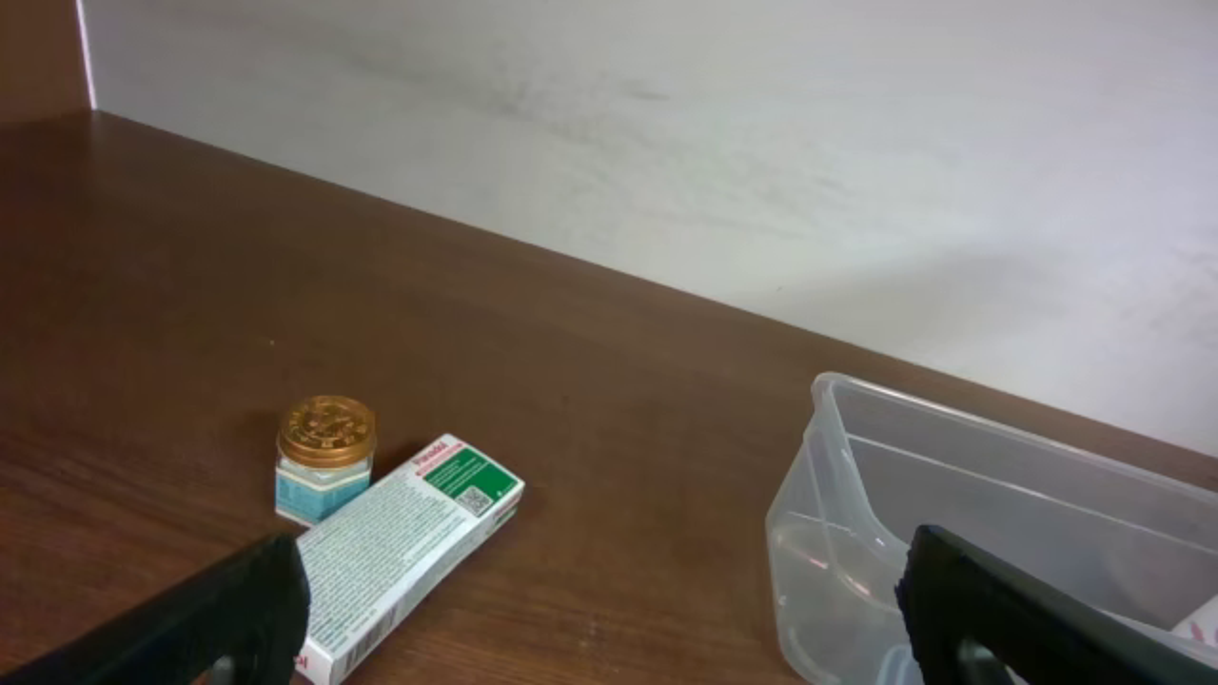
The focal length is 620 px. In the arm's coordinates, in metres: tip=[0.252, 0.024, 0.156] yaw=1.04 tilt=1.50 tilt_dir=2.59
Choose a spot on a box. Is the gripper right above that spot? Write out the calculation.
Box: pixel (383, 550)
Where the gripper would land: below the picture
Gap right in the picture ≈ -0.055 m
Gap up in the picture ≈ 0.107 m
Picture right, in the arm's axes = (cos(yaw), sin(yaw)) = (cos(1.04), sin(1.04)) = (0.506, 0.862)
Picture up, in the arm's axes = (-sin(yaw), cos(yaw)) = (-0.862, 0.506)
Move = gap right · picture right + gap up · picture up = -0.055 · (0.506, 0.862) + 0.107 · (-0.862, 0.506) = (-0.120, 0.007) m
New position = tip + move = (0.252, 0.024) + (-0.120, 0.007) = (0.132, 0.031) m
Length of the move = √((-0.120)² + 0.007²) = 0.120 m
Lined up (within 0.02 m)? 0.120 ≥ 0.02, so no
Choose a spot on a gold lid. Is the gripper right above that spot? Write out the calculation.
Gold lid: pixel (328, 429)
Where the gripper would land: below the picture
Gap right in the picture ≈ -0.092 m
Gap up in the picture ≈ 0.145 m
Picture right, in the arm's axes = (cos(yaw), sin(yaw)) = (cos(1.04), sin(1.04)) = (0.506, 0.862)
Picture up, in the arm's axes = (-sin(yaw), cos(yaw)) = (-0.862, 0.506)
Move = gap right · picture right + gap up · picture up = -0.092 · (0.506, 0.862) + 0.145 · (-0.862, 0.506) = (-0.172, -0.006) m
New position = tip + move = (0.252, 0.024) + (-0.172, -0.006) = (0.080, 0.018) m
Length of the move = √((-0.172)² + (-0.006)²) = 0.172 m
Lined up (within 0.02 m)? 0.172 ≥ 0.02, so no
